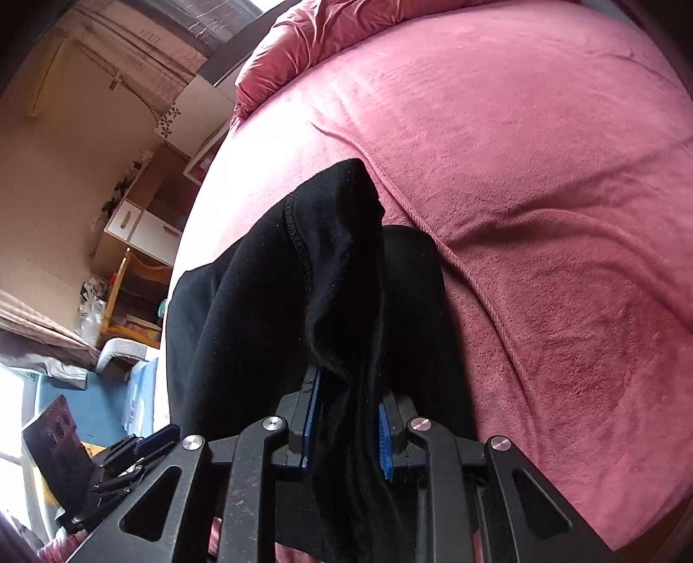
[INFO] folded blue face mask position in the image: not in view
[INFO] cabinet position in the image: 139,234
